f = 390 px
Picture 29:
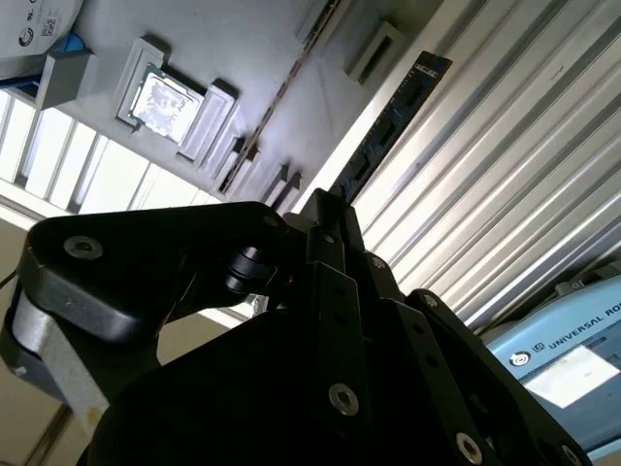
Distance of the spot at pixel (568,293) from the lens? roughly 29.6 centimeters
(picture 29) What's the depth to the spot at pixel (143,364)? roughly 7.0 centimeters
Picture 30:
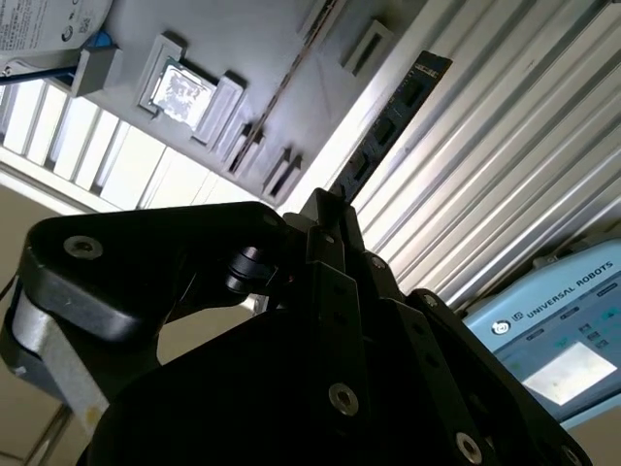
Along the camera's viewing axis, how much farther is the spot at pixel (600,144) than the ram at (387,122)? roughly 15.9 centimeters
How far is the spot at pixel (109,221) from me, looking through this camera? roughly 8.1 centimeters
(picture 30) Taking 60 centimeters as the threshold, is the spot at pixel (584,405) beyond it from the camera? no
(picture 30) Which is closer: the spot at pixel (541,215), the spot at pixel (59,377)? the spot at pixel (59,377)
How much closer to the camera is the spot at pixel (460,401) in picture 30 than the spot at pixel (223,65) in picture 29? 16.3 centimeters
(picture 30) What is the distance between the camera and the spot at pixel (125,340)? roughly 7.0 centimeters
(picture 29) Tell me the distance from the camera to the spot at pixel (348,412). roughly 6.1 centimeters
